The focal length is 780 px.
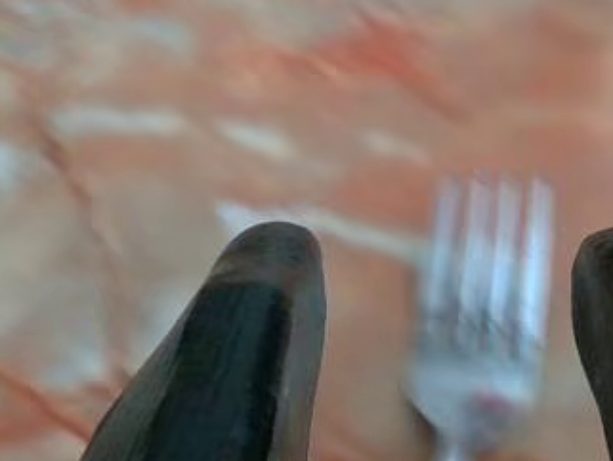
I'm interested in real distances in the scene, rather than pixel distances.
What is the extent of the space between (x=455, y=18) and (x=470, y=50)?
0.052ft

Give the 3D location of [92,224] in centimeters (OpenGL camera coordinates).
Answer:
(-5.2, 0.1, -18.8)

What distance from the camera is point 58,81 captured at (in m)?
0.230

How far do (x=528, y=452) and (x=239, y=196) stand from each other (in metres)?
0.091

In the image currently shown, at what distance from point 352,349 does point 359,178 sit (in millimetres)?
48

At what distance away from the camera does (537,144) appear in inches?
7.15

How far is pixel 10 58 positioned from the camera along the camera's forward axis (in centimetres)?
24.1

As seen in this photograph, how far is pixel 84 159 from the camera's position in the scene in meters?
0.204

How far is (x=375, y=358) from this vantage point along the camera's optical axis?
15.0 cm

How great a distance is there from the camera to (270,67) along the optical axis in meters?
0.219

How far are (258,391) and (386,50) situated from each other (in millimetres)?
166

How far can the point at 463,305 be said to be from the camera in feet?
0.501

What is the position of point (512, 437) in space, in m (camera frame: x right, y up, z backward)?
(0.037, -0.037, -0.135)

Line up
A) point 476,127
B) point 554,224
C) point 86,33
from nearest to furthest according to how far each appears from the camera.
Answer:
point 554,224
point 476,127
point 86,33

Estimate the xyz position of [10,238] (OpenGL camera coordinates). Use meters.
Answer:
(-0.072, -0.002, -0.190)

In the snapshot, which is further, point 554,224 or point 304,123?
point 304,123

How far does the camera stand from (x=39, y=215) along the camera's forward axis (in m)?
0.194

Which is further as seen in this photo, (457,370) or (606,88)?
(606,88)

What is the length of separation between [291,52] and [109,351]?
0.103 m

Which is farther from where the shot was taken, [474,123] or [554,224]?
[474,123]

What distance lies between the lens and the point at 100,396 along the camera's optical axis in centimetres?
15.5

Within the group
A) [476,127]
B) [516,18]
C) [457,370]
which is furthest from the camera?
[516,18]

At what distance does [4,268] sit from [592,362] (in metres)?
0.138
